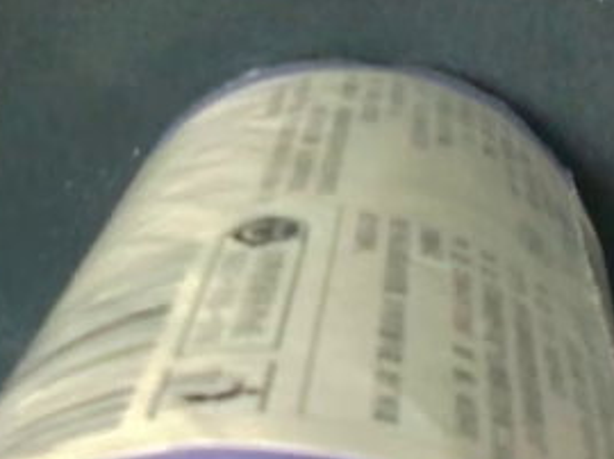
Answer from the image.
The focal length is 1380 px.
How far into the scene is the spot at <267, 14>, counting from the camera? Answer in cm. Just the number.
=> 19
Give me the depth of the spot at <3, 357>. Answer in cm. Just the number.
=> 21
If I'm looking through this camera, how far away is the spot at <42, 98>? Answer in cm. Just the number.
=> 19
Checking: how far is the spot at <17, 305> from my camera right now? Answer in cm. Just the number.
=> 20
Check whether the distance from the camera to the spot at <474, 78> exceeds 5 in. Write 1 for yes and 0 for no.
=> 1
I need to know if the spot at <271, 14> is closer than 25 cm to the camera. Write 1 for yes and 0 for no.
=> 1
